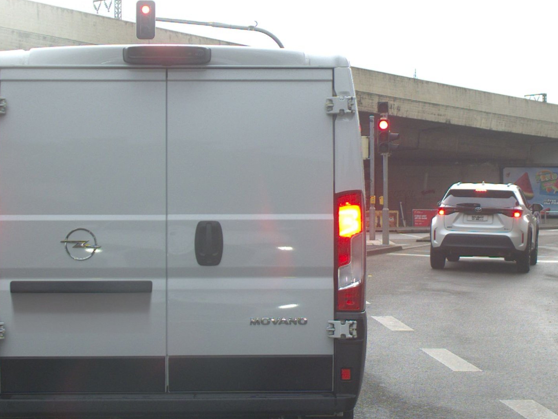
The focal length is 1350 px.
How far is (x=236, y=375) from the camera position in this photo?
22.0 feet

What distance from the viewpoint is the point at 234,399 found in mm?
6742

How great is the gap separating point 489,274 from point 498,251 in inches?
21.2

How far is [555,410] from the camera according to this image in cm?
938

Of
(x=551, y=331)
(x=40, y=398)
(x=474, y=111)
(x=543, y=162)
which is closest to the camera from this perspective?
(x=40, y=398)

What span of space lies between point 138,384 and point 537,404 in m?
3.93

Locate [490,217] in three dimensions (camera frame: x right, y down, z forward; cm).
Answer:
(367, 13, 2349)

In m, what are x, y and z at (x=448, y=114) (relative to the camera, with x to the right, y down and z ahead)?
(7.51, -4.15, 59.70)

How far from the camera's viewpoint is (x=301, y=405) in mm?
6587

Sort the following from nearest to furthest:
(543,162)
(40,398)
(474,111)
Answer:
(40,398)
(474,111)
(543,162)

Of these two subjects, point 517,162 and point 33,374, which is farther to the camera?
point 517,162

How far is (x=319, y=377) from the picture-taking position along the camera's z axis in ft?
21.9

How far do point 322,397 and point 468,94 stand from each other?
55.3m

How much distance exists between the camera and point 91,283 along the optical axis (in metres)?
6.68

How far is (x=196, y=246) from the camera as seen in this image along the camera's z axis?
6.66 meters

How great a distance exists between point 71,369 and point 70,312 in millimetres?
278

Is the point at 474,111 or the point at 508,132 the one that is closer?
the point at 474,111

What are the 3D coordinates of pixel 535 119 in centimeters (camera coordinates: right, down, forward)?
(1255, -437, 6609)

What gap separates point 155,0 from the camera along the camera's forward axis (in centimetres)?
3586

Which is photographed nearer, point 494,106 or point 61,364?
point 61,364

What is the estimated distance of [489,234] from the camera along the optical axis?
77.2 ft

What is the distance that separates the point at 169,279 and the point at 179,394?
0.58 metres

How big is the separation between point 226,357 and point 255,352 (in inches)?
5.6
